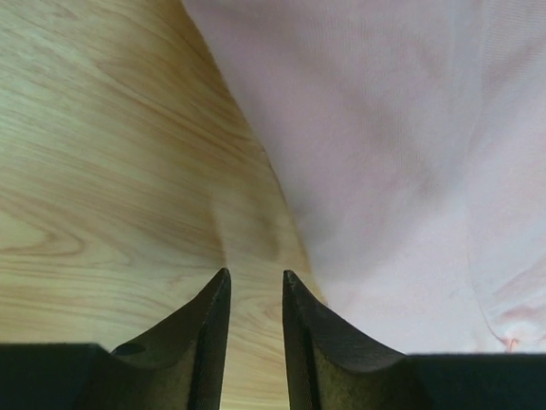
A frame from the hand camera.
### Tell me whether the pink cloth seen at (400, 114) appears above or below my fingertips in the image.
Above.

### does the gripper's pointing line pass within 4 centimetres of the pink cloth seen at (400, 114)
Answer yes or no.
No.

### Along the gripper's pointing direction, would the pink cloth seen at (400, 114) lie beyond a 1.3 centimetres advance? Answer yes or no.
Yes.

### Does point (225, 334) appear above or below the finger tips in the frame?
Below.

